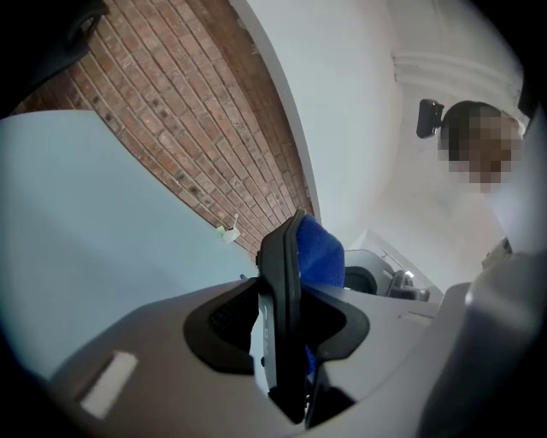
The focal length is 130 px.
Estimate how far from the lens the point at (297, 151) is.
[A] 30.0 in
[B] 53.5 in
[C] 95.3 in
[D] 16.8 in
A
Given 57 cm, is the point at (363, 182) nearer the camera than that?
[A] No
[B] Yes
A
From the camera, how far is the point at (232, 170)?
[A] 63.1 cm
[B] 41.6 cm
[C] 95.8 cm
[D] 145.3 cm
A
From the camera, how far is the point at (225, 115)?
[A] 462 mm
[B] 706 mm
A
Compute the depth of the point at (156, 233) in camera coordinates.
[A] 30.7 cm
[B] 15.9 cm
A
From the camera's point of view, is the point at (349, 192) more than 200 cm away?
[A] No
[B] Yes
A
